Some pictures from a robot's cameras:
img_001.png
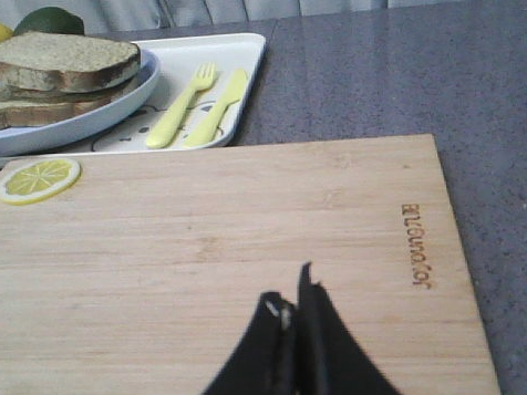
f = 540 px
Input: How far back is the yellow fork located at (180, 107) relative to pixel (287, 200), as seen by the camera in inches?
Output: Approx. 5.8 in.
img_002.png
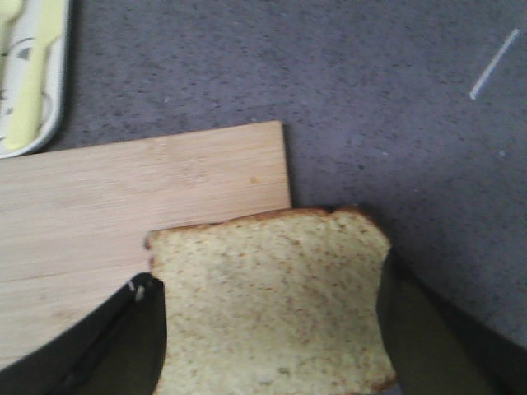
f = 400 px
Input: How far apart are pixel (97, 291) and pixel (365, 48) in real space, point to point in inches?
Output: Approx. 10.3 in.
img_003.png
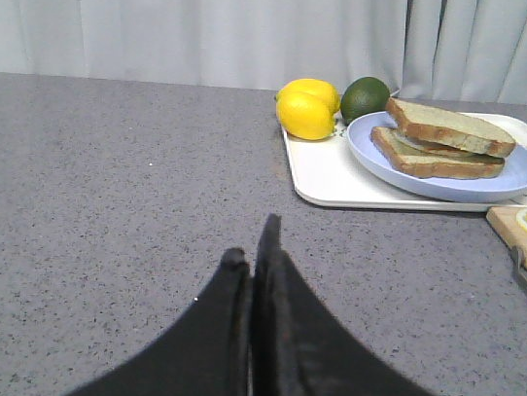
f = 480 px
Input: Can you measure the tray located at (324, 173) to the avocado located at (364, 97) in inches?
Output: Approx. 6.1 in.
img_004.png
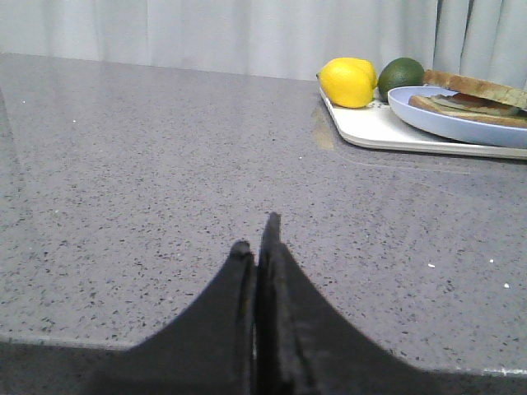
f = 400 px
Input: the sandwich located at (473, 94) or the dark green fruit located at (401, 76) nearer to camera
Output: The sandwich.
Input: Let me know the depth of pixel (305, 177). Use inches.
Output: Approx. 14.4 in.
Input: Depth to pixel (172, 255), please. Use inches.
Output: Approx. 9.8 in.
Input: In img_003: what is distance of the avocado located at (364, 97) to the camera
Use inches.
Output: Approx. 26.0 in.
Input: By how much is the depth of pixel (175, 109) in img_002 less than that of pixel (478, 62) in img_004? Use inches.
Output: 17.4 in.
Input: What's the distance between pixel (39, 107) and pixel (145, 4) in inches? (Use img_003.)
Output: Approx. 8.7 in.
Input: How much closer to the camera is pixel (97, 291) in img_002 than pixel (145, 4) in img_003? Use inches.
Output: 18.2 in.
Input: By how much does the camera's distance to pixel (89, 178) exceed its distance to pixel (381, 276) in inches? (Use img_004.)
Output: Approx. 3.5 in.
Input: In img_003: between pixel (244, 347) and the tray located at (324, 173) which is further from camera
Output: The tray located at (324, 173).
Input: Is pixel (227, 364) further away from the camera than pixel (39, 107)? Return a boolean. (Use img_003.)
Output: False
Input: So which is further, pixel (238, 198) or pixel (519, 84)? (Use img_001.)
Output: Pixel (519, 84).
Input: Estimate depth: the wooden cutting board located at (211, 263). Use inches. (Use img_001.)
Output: Approx. 12.2 in.
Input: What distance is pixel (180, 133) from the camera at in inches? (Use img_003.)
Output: Approx. 25.1 in.
